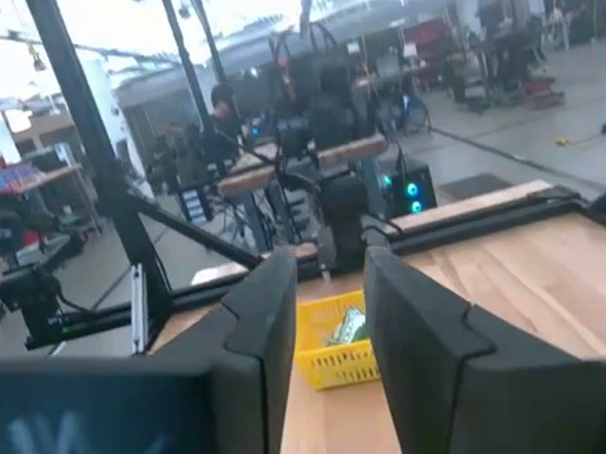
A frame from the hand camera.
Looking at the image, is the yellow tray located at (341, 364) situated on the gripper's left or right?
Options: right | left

right

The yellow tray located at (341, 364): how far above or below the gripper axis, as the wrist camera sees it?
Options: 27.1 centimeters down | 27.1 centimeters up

27.1 centimeters down

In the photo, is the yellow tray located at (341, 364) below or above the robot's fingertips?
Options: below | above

below

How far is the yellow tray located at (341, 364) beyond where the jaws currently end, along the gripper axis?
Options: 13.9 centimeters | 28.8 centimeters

28.8 centimeters

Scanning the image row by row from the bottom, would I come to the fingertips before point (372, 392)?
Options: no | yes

no

